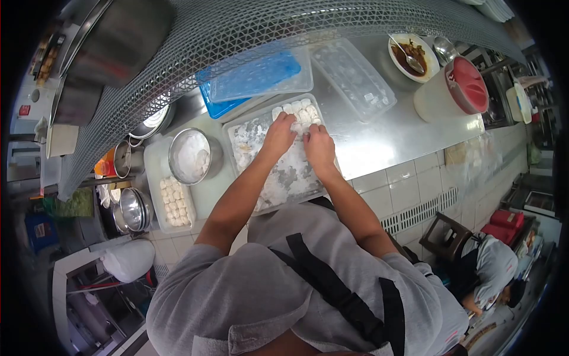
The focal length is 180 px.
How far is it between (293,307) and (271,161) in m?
0.328

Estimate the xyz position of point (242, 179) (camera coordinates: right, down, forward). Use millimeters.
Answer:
(-103, 7, 405)

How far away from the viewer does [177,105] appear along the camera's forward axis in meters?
0.550

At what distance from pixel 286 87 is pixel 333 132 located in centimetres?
19.3

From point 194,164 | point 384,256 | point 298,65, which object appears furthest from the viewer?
point 194,164

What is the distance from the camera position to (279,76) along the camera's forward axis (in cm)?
45.2

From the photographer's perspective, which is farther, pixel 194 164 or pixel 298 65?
pixel 194 164

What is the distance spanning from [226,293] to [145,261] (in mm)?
2042

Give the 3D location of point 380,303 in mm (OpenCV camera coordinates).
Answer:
(108, 150, 156)

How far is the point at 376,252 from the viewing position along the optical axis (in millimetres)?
299

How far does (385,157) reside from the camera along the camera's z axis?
53.5cm

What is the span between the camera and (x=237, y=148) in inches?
21.06

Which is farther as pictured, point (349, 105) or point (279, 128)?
point (349, 105)

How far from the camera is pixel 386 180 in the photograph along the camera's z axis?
1.322m

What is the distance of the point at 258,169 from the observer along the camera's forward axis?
415mm

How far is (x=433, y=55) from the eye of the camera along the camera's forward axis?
1.380ft

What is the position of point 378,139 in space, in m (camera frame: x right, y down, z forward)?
(0.288, -0.116, 0.530)

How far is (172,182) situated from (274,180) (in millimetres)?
366

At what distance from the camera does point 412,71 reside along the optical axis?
1.563ft

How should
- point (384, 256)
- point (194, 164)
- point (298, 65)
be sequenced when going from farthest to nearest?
1. point (194, 164)
2. point (298, 65)
3. point (384, 256)

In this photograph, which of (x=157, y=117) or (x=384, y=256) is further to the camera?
(x=157, y=117)

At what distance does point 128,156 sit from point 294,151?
2.397 feet

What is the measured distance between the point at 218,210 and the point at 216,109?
0.991ft
